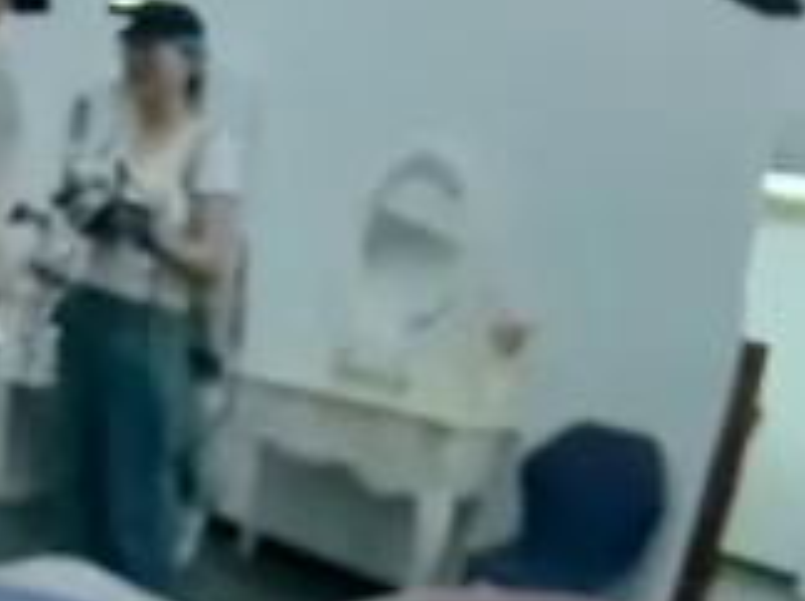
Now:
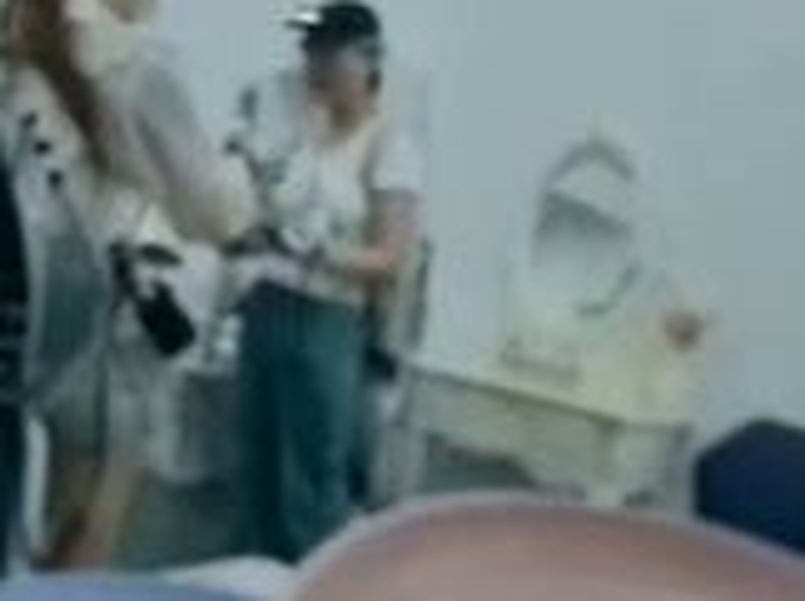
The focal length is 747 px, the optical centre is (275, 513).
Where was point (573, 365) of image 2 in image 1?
[402, 374]
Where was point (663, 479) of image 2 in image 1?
[490, 481]
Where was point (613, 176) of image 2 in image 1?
[441, 193]
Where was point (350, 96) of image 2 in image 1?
[165, 93]
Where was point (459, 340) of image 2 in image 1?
[289, 349]
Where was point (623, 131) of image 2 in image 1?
[452, 149]
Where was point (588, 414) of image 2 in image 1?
[417, 420]
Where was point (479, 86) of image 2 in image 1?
[313, 102]
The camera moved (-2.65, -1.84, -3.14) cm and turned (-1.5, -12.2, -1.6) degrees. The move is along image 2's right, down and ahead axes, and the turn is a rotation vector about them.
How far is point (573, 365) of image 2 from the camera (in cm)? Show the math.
Match in image 1: (402, 374)
Lens distortion: too large to triangulate
Depth by eye ≈ 227.6 cm
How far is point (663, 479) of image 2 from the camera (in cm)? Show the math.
Match in image 1: (490, 481)
Lens distortion: too large to triangulate
Depth by eye ≈ 210.6 cm
